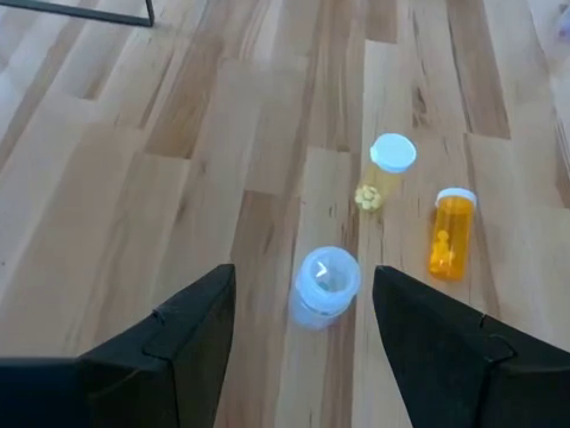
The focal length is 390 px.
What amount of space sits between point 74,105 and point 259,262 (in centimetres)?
20.4

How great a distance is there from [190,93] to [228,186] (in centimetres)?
9.9

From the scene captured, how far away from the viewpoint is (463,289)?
0.270 meters

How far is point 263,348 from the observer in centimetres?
23.9

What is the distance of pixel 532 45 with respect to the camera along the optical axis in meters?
0.405

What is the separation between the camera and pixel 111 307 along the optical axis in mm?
241

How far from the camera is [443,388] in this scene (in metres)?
0.073

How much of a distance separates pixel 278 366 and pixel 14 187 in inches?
8.88

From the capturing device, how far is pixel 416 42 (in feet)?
1.279

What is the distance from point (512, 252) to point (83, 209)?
0.314 meters

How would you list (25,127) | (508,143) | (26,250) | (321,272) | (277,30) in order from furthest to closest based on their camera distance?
(277,30) → (508,143) → (25,127) → (26,250) → (321,272)

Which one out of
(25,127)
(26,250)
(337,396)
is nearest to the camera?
(337,396)

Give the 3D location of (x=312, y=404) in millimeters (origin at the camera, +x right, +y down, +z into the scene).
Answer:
(16, 113, 227)

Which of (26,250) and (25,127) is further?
(25,127)

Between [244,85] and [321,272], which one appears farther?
[244,85]

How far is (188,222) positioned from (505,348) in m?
0.235

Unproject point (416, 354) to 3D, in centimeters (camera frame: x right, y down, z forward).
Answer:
(2.8, 3.0, 8.3)

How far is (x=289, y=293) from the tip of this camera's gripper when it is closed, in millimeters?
152

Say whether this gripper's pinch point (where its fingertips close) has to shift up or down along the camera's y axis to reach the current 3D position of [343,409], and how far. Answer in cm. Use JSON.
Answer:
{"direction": "down", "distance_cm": 9.6}

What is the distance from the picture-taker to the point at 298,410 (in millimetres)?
225

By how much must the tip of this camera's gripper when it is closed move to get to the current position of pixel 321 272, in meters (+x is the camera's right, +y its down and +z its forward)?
(0.011, 0.011, 0.096)

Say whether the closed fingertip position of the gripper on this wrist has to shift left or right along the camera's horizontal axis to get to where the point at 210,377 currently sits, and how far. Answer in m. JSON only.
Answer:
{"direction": "left", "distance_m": 0.023}

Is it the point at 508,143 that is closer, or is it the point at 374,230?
the point at 374,230

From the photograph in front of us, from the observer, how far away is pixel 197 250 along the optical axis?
0.265m

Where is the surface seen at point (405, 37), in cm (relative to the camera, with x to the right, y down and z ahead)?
(12.2, -17.9, 39.1)

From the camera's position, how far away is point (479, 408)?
0.063m

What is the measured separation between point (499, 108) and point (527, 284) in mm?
169
